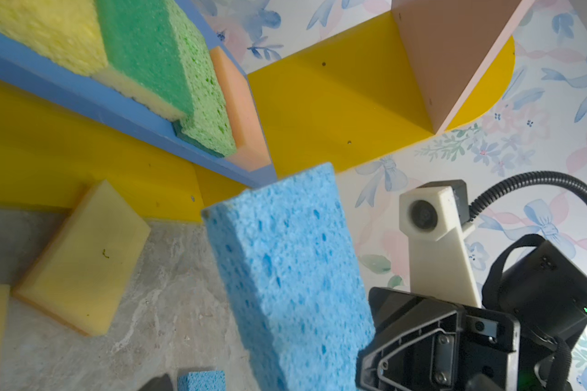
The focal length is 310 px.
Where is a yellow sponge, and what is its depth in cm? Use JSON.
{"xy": [75, 280], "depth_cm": 24.7}
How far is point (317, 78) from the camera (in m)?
0.49
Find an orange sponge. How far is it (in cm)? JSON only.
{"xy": [251, 155], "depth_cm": 31.9}
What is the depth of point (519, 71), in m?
0.79
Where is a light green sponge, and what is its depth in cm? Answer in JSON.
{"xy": [206, 131], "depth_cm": 23.6}
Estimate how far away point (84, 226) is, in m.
0.27
